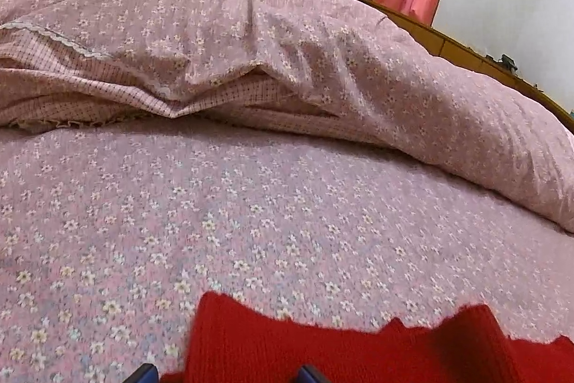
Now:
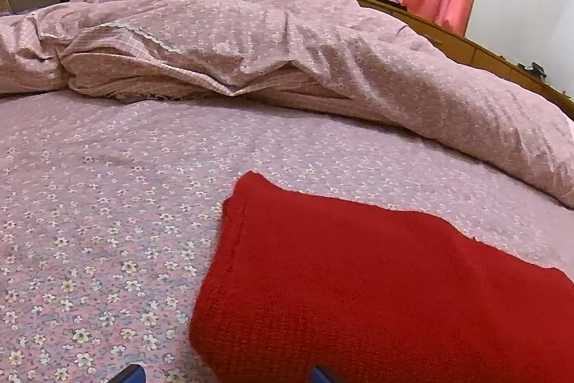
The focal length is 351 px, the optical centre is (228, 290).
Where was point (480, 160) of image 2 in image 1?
[486, 189]
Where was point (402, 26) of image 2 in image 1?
[382, 17]
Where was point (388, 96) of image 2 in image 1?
[387, 113]
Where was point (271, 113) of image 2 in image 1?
[228, 140]
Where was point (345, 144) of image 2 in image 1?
[335, 188]
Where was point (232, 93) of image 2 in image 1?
[174, 113]
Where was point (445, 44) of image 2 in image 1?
[412, 35]
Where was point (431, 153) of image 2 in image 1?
[437, 188]
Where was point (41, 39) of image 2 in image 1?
out of view
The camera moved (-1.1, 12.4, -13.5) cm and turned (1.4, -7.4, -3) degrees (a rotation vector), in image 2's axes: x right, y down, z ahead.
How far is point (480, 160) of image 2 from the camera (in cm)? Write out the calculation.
Match in image 1: (486, 189)
Lens distortion: too large to triangulate
Estimated depth: about 52.7 cm
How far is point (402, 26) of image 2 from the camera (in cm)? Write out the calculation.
Match in image 1: (382, 17)
Lens distortion: too large to triangulate
Estimated depth: about 71.8 cm
